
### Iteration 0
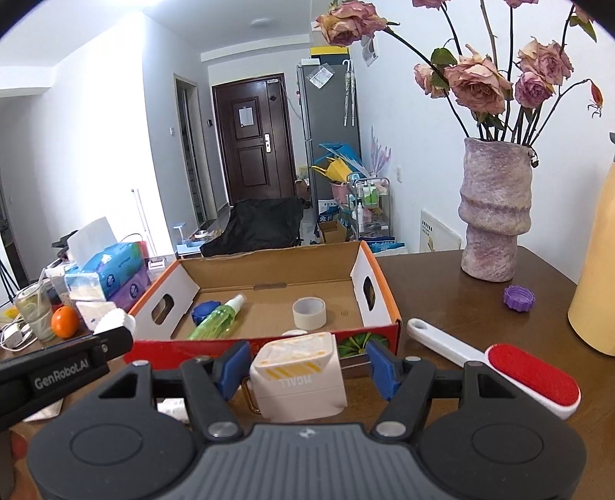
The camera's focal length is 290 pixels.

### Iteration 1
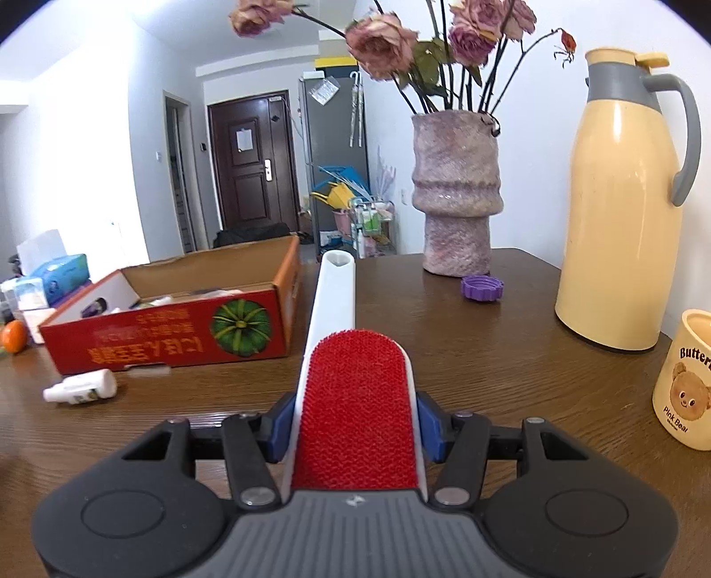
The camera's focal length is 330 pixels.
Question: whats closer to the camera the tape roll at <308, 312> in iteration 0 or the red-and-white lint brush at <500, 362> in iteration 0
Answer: red-and-white lint brush

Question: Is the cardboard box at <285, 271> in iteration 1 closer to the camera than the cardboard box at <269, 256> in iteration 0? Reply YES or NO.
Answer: YES

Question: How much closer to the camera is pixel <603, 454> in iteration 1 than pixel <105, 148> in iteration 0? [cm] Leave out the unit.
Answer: 193.9

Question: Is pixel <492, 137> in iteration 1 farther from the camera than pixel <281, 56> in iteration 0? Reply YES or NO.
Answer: NO

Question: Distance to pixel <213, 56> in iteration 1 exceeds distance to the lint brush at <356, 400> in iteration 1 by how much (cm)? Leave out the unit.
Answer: 281.7

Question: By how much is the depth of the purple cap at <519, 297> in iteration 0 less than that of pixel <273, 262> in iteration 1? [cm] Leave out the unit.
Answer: 14.4

